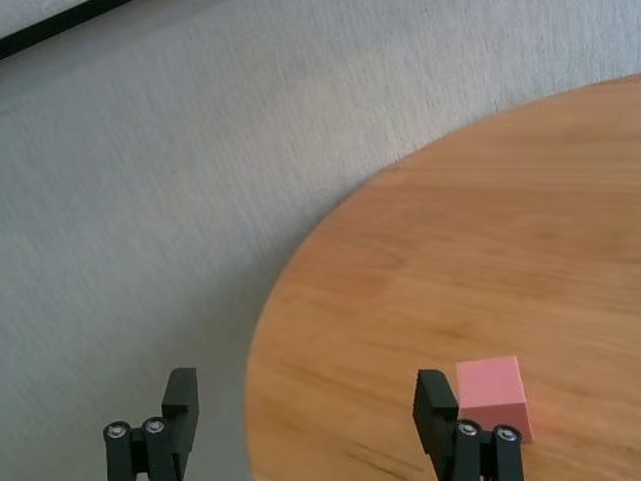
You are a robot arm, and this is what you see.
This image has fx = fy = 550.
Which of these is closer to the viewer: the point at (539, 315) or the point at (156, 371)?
The point at (539, 315).
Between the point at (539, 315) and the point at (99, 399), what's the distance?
42.5cm.
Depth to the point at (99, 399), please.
53.9cm.
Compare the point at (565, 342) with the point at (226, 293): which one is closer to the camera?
The point at (565, 342).
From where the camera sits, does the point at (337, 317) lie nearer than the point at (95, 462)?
Yes.
